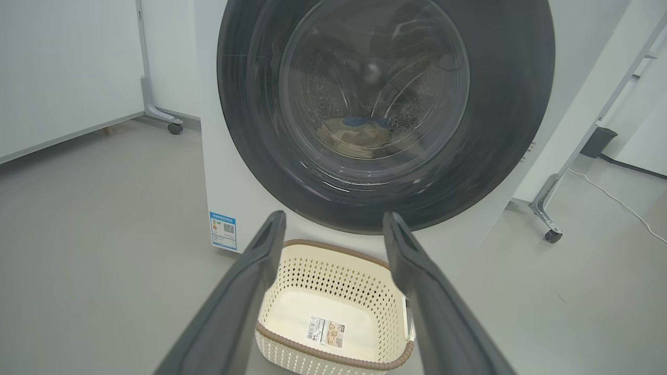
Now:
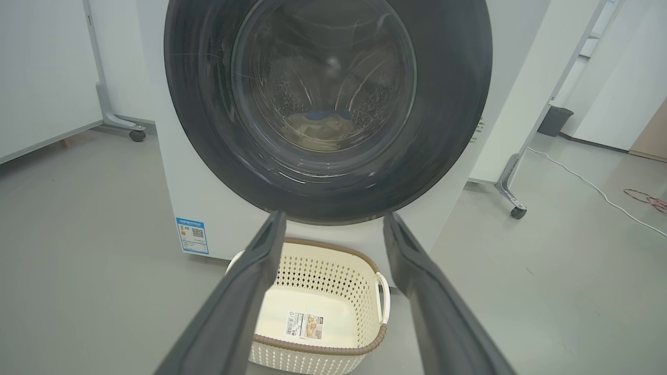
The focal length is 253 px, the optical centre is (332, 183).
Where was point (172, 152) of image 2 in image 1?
[213, 148]
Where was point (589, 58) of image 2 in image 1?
[638, 78]
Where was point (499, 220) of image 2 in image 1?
[532, 243]
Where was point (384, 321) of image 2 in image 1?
[411, 338]
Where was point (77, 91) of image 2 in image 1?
[124, 83]
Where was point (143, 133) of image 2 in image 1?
[180, 126]
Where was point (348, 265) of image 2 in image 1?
[375, 275]
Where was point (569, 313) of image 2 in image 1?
[604, 349]
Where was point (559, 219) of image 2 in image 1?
[598, 247]
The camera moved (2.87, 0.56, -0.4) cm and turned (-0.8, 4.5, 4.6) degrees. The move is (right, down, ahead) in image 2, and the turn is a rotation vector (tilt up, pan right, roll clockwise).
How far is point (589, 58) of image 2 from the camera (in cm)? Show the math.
Match in image 1: (638, 78)
Lens distortion: too large to triangulate
Estimated depth ≈ 257.1 cm
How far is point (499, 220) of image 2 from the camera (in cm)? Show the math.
Match in image 1: (532, 243)
Lens distortion: small
Without the rotation = (532, 243) rotated by (0.8, -4.5, -4.6) degrees = (505, 222)
Parallax in x = 505 − 499 = 6 px, too small to triangulate
Estimated depth ≈ 107.1 cm
